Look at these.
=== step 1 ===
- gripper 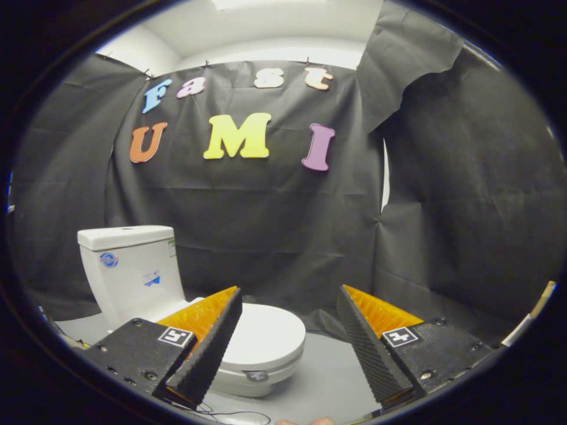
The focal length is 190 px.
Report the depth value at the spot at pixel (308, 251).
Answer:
Roughly 1.076 m
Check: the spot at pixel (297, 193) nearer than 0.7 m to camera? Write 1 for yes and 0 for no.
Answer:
0
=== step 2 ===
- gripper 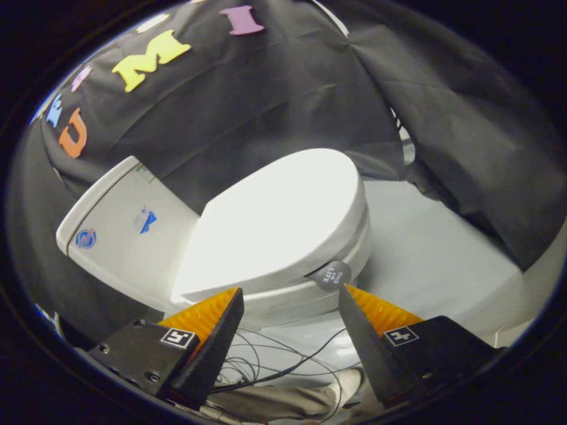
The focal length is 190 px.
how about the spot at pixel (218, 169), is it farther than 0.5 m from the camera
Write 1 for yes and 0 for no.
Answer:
1
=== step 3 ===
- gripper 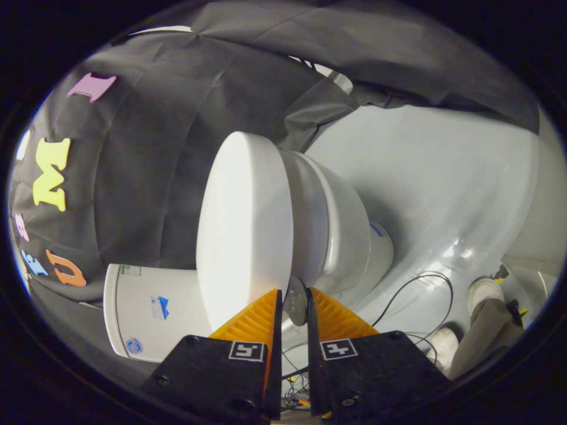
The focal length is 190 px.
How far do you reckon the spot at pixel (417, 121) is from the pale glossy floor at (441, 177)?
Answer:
Roughly 0.241 m
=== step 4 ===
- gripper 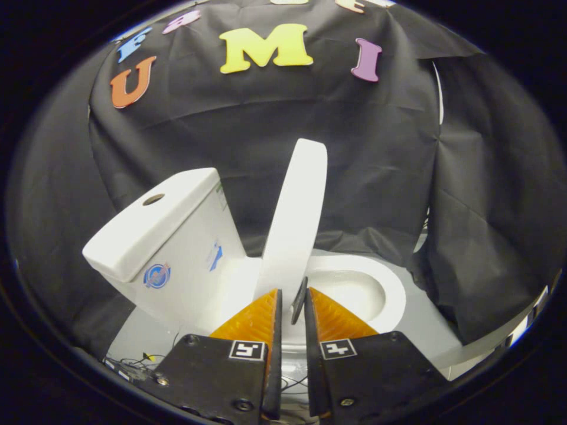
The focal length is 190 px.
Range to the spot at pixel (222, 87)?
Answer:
Roughly 0.605 m
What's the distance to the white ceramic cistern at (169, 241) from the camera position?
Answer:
Roughly 0.268 m
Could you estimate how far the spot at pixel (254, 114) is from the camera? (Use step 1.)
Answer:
Roughly 0.975 m
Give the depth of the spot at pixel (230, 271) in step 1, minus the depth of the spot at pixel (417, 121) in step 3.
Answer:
0.668 m
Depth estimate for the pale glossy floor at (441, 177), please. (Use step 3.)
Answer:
Roughly 0.353 m
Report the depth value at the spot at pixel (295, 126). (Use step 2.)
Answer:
Roughly 0.862 m
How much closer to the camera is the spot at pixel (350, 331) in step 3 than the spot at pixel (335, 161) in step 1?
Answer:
0.931 m
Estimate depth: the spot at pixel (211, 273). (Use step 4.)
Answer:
Roughly 0.384 m
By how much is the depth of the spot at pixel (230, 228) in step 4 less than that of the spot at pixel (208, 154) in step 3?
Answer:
0.311 m
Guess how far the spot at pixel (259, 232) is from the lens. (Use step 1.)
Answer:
Roughly 1.066 m
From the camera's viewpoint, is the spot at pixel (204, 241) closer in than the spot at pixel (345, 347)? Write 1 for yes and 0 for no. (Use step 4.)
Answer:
0
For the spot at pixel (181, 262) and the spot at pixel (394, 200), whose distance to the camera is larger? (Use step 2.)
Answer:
The spot at pixel (394, 200)
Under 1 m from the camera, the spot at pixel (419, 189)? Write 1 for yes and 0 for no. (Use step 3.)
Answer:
1
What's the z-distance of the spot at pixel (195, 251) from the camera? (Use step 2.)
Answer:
Roughly 0.404 m
